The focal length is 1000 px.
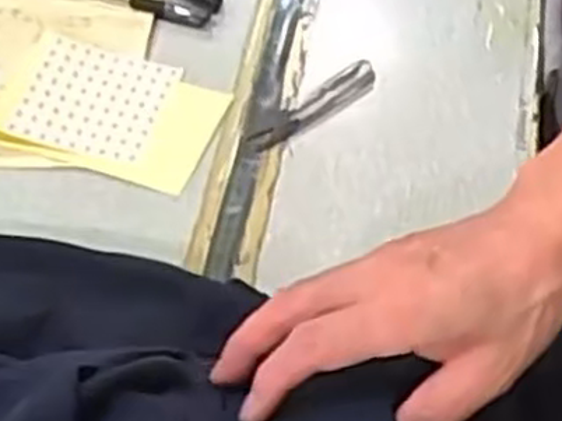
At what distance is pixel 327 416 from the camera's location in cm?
42.7

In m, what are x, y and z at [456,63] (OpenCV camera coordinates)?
(0.123, -0.103, 0.694)

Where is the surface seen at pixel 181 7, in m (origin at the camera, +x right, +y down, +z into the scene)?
(-0.074, -0.150, 0.746)

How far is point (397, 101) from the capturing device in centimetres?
68.2

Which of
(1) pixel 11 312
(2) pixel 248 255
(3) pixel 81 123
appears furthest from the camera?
(3) pixel 81 123

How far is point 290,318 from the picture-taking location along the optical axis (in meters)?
0.44

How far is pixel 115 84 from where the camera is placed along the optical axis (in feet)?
2.35

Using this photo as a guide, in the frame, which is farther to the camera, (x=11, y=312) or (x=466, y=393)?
(x=11, y=312)

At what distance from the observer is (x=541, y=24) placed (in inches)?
27.74

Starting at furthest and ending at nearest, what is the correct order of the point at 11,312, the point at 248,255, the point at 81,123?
the point at 81,123 → the point at 248,255 → the point at 11,312

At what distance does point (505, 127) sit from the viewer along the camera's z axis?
65.8 centimetres

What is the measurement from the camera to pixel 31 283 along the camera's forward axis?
60.2 cm

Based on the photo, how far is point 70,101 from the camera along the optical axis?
709 millimetres

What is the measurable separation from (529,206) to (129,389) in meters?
0.18

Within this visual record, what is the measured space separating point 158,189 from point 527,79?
0.857 ft

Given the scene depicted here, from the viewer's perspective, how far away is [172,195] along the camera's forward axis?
66.3 cm

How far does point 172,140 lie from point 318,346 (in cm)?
30.4

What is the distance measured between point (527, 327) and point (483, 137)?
0.865ft

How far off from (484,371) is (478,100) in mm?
297

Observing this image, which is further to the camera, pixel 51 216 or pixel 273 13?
pixel 273 13

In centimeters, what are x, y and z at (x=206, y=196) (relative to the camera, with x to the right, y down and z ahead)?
(-4.8, -0.9, 65.9)

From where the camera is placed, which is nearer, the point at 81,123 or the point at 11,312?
the point at 11,312

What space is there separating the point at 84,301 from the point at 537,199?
28.2 cm
